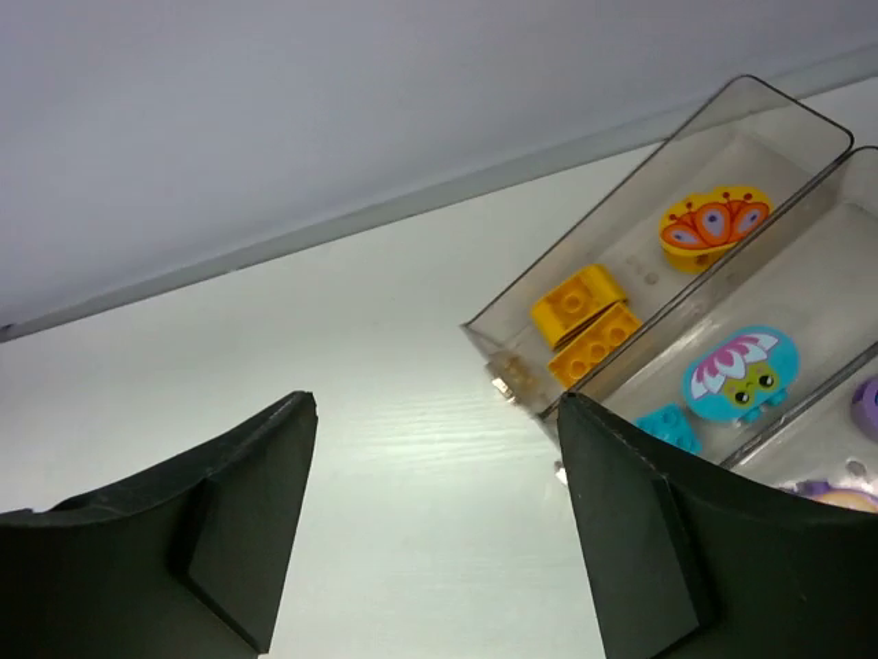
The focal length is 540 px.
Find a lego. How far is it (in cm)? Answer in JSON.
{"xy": [568, 308], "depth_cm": 36.5}
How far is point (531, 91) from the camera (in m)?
0.389
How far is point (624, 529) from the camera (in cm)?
9.6
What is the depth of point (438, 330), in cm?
43.5
